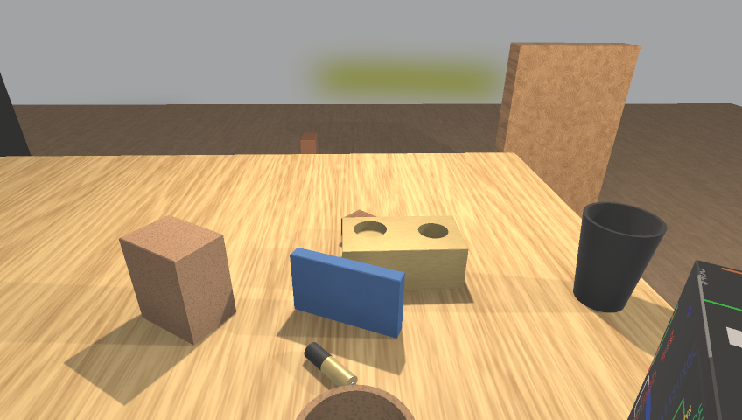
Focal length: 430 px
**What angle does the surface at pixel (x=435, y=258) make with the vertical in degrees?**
0

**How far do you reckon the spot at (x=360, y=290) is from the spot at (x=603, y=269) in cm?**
22.4

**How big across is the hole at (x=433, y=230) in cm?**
3.2

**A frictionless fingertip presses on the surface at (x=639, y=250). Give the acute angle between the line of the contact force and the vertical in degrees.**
83

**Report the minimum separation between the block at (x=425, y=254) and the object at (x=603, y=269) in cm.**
10.6

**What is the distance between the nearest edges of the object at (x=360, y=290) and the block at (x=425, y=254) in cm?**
2.9

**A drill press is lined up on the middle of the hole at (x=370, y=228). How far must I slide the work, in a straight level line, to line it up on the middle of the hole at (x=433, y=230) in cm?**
6.7

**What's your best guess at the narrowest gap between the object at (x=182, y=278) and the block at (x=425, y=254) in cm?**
10.5

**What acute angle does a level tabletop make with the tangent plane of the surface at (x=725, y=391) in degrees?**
0

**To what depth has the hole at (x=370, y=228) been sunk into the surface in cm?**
1.0

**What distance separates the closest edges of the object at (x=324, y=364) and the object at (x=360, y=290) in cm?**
3.9

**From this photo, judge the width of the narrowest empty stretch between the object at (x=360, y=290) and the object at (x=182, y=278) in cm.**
5.5

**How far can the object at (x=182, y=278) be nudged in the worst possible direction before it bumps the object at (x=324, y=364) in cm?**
9.2

